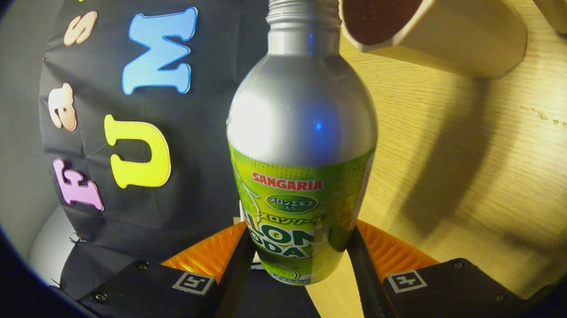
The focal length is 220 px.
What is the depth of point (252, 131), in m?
0.074
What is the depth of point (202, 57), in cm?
63.9
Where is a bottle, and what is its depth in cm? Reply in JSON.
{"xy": [303, 118], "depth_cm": 7.0}
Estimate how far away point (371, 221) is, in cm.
22.6
